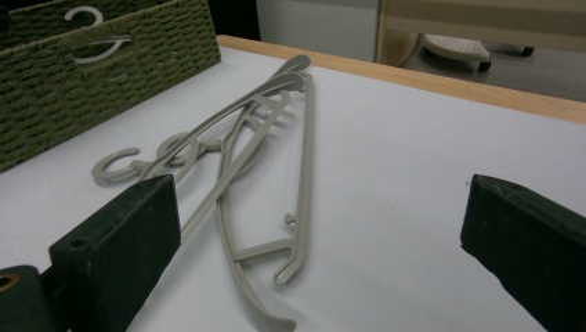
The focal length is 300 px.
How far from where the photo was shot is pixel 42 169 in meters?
0.368

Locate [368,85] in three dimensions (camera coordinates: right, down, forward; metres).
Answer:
(0.113, -0.120, 0.446)

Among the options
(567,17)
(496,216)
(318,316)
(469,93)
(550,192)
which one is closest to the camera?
(496,216)

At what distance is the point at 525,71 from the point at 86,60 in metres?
1.971

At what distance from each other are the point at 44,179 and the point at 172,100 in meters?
0.196

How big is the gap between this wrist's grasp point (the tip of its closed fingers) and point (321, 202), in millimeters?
177

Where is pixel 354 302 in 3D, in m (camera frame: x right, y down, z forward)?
(0.044, 0.097, 0.213)

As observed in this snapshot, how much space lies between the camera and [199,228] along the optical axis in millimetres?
276

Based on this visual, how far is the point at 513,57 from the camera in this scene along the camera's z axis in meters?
1.717

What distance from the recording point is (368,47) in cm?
148.7

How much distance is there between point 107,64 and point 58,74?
60mm

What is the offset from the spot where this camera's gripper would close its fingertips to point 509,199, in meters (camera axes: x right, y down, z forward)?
(0.046, 0.002, -0.037)

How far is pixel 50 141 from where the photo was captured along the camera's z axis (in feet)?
1.290

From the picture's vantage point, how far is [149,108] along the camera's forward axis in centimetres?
45.6

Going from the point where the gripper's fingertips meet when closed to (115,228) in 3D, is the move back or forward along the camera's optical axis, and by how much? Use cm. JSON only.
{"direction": "back", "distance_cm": 4.8}

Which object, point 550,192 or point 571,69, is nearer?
point 550,192

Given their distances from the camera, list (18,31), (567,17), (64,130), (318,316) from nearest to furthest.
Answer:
(318,316) → (64,130) → (18,31) → (567,17)

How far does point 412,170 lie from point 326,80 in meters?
0.223

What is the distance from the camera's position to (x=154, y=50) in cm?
46.0

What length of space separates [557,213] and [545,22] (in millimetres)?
1450

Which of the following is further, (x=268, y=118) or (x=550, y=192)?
(x=268, y=118)

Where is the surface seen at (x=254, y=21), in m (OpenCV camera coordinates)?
(-0.188, -0.725, 1.503)

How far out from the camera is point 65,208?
0.314 meters

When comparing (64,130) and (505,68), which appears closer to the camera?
(64,130)

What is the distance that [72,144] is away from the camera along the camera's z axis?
403 millimetres

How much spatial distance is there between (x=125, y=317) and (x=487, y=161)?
337mm

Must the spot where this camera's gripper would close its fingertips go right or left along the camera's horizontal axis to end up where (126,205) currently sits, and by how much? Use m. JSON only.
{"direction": "left", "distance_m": 0.049}
